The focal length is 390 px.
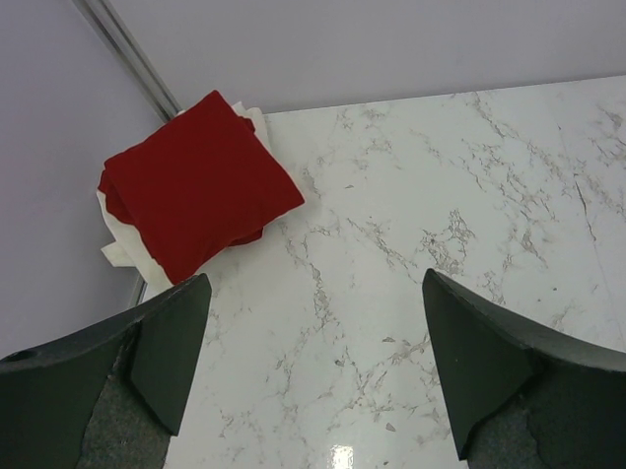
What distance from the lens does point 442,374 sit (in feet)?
0.422

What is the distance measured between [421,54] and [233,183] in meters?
0.336

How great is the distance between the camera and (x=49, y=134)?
18.92 inches

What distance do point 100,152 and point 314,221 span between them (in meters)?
0.326

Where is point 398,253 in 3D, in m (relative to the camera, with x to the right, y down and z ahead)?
(0.110, 0.025, 0.493)

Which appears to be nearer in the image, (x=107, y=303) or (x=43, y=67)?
(x=43, y=67)

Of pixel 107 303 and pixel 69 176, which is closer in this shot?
pixel 69 176

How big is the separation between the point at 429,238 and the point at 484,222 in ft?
0.238

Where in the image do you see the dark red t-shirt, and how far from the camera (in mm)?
[200,185], 484 mm

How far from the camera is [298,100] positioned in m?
0.660

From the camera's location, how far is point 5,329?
16.64 inches

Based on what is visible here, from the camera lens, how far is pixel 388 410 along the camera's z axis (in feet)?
1.331

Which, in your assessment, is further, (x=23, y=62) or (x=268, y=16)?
(x=268, y=16)

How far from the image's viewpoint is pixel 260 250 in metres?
0.544

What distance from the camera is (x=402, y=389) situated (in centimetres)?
41.2

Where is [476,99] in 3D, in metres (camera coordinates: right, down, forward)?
(0.253, -0.209, 0.589)

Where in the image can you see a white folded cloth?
(122, 244)

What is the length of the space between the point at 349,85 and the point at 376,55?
67 millimetres

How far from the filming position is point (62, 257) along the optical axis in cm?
49.4
